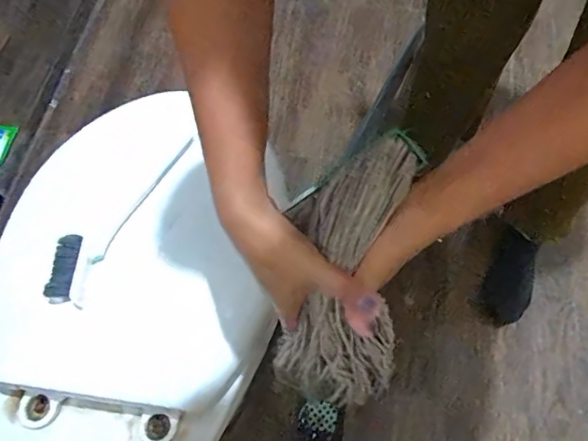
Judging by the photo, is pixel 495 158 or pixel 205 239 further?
pixel 205 239

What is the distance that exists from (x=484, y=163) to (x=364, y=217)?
0.10m

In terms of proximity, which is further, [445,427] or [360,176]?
[445,427]

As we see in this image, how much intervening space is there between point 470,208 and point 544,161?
61 millimetres

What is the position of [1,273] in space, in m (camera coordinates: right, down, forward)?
(-0.357, 0.065, 0.607)

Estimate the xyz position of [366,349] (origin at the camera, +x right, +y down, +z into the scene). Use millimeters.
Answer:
(58, 103, 369)

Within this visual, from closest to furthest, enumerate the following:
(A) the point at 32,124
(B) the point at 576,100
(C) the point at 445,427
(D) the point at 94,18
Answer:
(B) the point at 576,100 → (C) the point at 445,427 → (A) the point at 32,124 → (D) the point at 94,18

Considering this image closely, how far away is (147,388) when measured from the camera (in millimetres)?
534

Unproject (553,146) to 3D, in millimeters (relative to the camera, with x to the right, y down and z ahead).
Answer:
(181, -51, 313)

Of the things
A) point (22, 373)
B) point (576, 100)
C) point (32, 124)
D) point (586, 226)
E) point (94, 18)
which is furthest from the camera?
point (94, 18)

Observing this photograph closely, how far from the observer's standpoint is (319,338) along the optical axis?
1.186ft

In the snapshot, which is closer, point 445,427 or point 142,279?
point 142,279

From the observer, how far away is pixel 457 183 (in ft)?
1.13

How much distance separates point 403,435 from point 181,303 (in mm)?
530

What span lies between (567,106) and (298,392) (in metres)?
0.76

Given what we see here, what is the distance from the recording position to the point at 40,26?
137.2 centimetres

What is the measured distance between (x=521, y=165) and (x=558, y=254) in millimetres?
719

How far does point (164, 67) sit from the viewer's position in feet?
4.14

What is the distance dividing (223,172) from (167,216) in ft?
0.98

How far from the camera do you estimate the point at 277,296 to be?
36.2 centimetres

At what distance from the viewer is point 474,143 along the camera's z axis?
0.34m

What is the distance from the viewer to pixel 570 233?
0.93m

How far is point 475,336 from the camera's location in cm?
89.5
